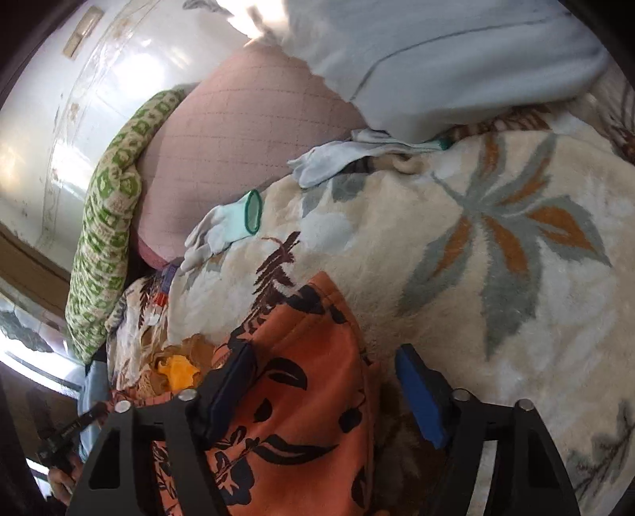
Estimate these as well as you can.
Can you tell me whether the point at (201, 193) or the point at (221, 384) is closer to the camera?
That's the point at (221, 384).
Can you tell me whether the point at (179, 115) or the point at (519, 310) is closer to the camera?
That's the point at (519, 310).
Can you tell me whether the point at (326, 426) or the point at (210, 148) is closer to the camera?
That's the point at (326, 426).
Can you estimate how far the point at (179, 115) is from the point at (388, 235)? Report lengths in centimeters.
35.9 cm
